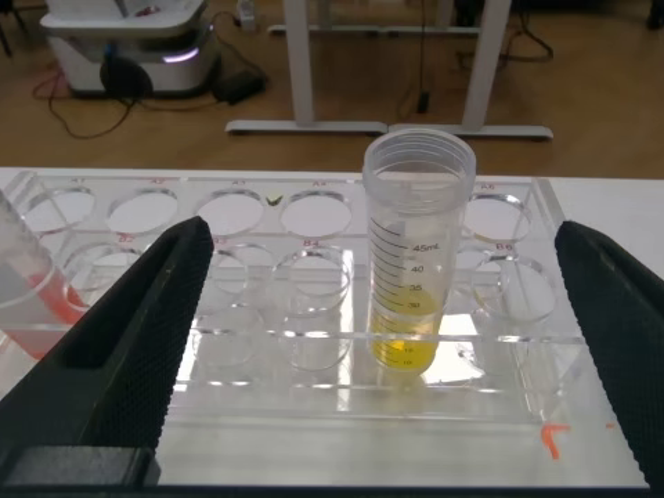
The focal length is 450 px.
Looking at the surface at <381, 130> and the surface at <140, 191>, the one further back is the surface at <381, 130>.
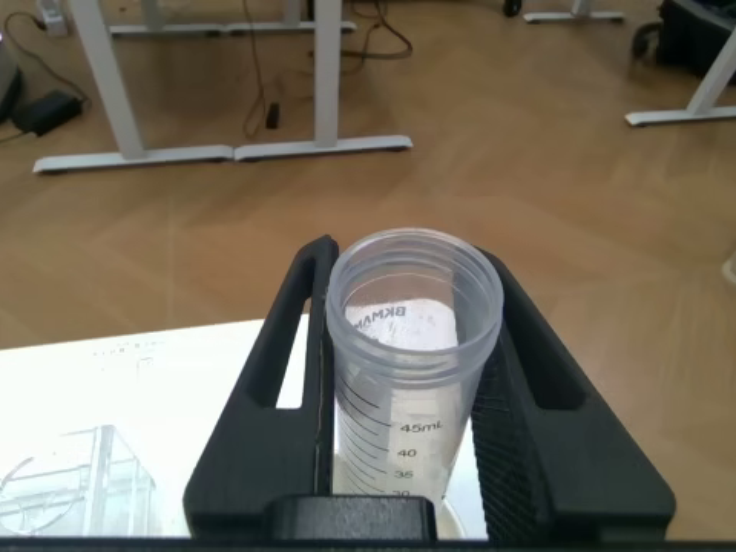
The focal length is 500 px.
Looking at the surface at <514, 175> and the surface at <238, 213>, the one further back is the surface at <514, 175>.
